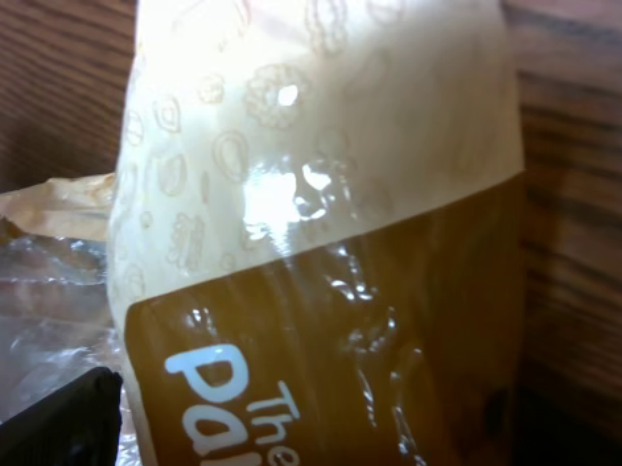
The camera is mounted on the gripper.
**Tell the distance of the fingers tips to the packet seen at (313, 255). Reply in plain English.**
Measured from the fingertips, the packet seen at (313, 255) is 4.2 centimeters away.

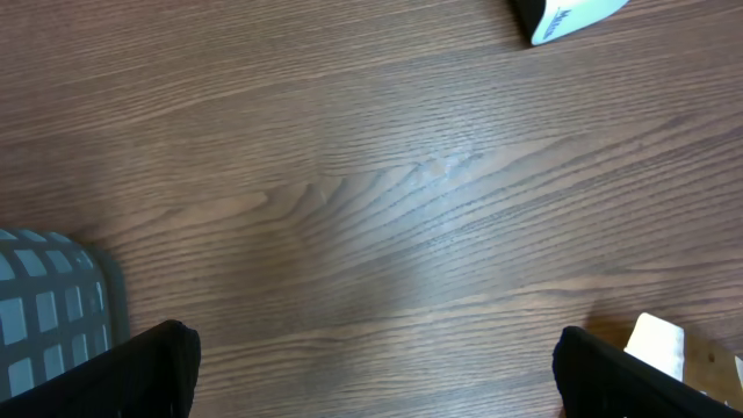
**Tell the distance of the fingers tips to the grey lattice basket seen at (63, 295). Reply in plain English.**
Measured from the fingertips, the grey lattice basket seen at (63, 295) is 23.8 centimeters away.

